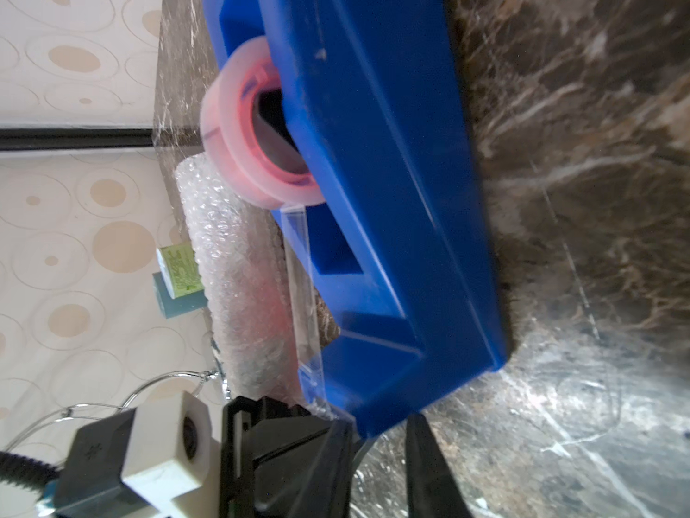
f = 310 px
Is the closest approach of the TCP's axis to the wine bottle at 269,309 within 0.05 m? no
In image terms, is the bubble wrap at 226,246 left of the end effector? yes
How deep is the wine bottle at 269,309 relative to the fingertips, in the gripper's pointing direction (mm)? 143 mm
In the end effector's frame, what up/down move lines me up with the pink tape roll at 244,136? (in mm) up by 76 mm
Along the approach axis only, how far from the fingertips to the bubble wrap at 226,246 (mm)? 153 mm
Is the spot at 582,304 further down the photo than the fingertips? no
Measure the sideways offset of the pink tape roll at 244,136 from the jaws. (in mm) left by 39 mm
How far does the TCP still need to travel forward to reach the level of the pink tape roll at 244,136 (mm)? 29 mm
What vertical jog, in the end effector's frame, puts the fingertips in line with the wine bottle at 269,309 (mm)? down by 62 mm
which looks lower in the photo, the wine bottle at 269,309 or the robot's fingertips the robot's fingertips
